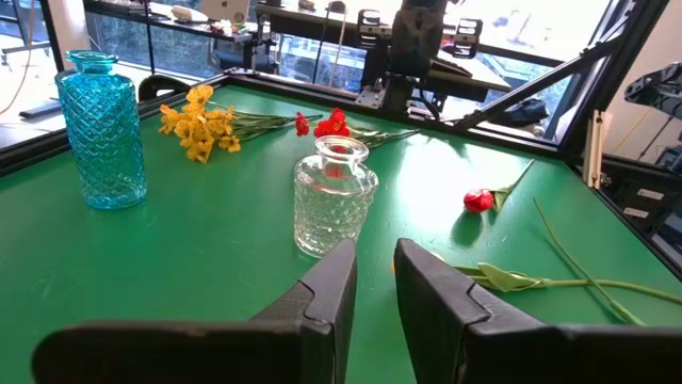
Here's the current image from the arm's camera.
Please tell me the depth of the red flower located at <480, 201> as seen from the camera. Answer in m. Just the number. 0.437
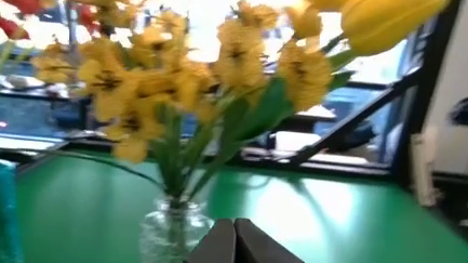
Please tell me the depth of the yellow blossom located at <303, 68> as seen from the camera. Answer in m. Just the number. 0.174
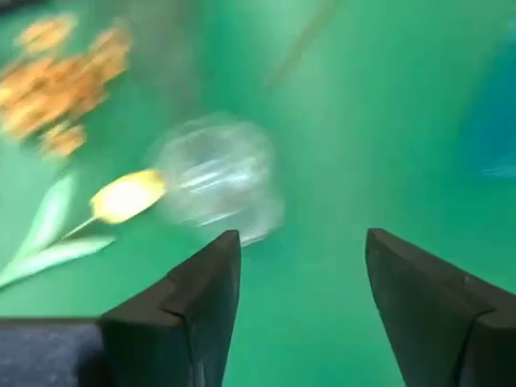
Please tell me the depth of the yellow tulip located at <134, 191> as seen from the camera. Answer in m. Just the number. 0.279
